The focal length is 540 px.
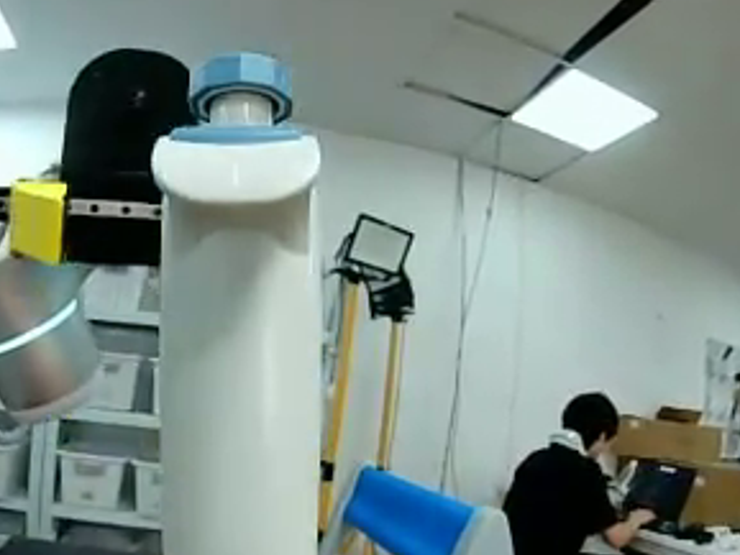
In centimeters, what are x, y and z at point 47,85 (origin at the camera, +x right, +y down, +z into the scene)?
(-165.0, -115.0, 245.4)

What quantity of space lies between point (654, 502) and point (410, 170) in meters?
2.19

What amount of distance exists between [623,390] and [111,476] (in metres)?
3.23

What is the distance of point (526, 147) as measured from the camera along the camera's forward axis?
3084 millimetres

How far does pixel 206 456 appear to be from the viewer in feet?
0.20

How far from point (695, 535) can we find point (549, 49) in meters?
1.99

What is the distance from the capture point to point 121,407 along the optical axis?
1.95 m

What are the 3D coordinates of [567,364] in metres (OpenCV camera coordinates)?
(1.284, 0.492, 3.293)

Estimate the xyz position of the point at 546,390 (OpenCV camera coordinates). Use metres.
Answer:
(1.120, 0.640, 3.199)

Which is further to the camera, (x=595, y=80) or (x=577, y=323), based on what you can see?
(x=577, y=323)

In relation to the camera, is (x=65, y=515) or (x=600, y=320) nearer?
(x=65, y=515)

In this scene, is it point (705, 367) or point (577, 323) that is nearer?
point (577, 323)

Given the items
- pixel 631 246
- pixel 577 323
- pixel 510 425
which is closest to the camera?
pixel 510 425

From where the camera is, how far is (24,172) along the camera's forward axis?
2.46m

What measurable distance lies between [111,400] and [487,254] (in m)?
2.27

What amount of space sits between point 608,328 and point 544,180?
106.3 cm

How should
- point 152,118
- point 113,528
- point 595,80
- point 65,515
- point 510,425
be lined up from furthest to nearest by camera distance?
point 510,425
point 595,80
point 113,528
point 65,515
point 152,118

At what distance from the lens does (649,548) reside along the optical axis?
60.99 inches

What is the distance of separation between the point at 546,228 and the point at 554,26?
165.4 centimetres

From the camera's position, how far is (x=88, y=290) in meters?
2.00

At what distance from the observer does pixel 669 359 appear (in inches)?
144.10

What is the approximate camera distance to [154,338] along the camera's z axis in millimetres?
2429

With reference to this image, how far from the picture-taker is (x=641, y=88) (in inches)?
89.63
